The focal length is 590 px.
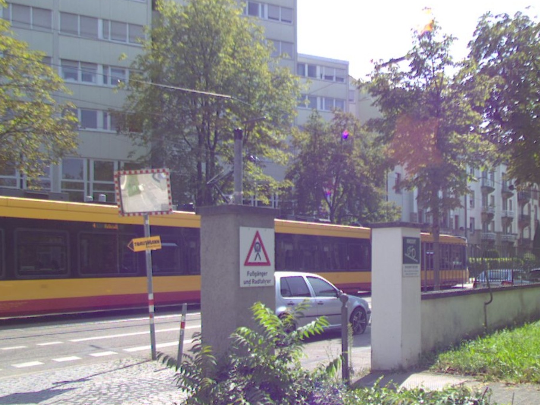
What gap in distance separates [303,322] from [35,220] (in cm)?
1345

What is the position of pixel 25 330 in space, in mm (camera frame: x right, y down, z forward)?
(-6004, 3095, 14779)

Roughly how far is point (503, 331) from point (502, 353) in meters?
2.65

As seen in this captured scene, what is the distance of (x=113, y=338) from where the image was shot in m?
13.2

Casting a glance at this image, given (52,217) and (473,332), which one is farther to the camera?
(52,217)

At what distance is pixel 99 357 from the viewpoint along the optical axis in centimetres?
1080

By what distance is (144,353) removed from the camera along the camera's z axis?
36.7 feet

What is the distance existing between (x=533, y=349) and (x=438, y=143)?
1037cm

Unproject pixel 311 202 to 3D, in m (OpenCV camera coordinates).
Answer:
(2.79, 0.01, 39.55)

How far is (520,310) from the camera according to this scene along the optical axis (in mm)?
10899

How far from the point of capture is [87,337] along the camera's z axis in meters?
13.3

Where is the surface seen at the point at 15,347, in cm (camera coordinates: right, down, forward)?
(-504, 282, 1192)

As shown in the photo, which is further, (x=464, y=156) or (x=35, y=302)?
(x=464, y=156)

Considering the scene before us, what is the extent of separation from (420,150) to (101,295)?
1060 cm

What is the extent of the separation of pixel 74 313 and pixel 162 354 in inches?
272

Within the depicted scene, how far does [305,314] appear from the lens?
4568 millimetres

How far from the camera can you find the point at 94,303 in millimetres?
17296

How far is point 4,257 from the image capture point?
17.9m

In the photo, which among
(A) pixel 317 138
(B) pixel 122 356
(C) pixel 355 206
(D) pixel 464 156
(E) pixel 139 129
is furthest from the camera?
(C) pixel 355 206

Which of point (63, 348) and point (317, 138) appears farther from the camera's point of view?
point (317, 138)

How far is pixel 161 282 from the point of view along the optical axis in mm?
19156

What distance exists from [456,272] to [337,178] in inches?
1381

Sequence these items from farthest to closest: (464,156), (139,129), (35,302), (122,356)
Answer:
(139,129)
(464,156)
(35,302)
(122,356)
